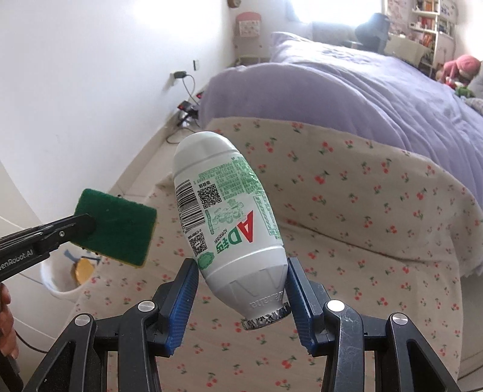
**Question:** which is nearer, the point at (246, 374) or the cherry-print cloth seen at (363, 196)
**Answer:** the point at (246, 374)

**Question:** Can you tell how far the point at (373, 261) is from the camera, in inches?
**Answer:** approximately 10.5 inches

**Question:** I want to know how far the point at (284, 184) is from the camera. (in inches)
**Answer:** approximately 10.7 inches

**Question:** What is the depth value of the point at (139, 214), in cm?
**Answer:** approximately 18.9 centimetres

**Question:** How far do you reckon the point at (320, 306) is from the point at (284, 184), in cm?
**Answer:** approximately 20.8 centimetres

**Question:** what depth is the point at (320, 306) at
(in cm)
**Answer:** approximately 7.4 centimetres

